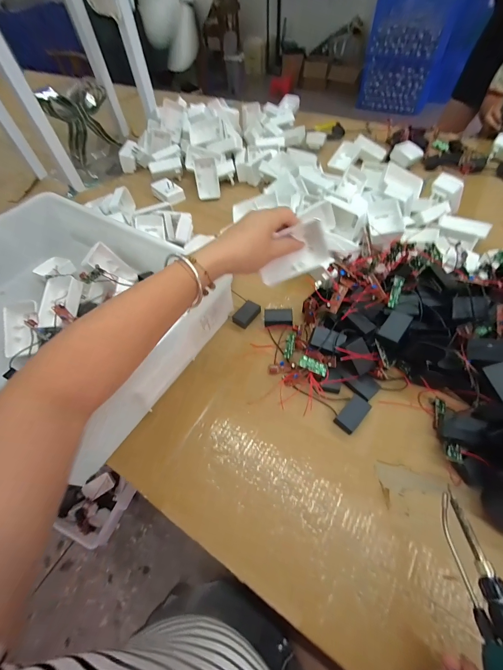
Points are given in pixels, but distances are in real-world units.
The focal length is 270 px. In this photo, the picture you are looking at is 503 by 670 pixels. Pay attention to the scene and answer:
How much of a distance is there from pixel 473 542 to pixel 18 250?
808mm

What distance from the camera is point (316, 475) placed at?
13.40 inches

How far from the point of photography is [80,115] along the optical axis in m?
0.833

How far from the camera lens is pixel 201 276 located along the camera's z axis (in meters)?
0.275

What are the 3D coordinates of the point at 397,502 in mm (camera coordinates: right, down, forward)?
(173, 198, 322)

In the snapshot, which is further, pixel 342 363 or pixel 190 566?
pixel 190 566

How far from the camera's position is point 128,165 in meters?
0.812

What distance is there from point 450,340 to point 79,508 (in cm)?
124.6

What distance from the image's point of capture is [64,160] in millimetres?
709

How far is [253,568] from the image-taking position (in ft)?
0.976

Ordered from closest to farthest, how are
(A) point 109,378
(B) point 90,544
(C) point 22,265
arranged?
(A) point 109,378, (C) point 22,265, (B) point 90,544

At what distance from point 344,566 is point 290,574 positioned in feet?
0.194

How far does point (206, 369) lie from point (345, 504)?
0.253 meters

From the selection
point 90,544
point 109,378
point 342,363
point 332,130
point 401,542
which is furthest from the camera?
point 332,130

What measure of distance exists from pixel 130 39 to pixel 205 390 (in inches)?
38.20

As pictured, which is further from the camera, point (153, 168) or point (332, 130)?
point (332, 130)

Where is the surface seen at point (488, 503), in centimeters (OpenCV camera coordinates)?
(26.1, 18.6, 30.0)

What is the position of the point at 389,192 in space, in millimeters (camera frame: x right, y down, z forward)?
(284, -293, 559)

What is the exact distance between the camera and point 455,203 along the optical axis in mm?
582

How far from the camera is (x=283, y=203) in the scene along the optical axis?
1.979 feet

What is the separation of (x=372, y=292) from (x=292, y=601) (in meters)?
0.382

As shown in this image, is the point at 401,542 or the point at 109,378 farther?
the point at 401,542

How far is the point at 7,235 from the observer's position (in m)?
0.529
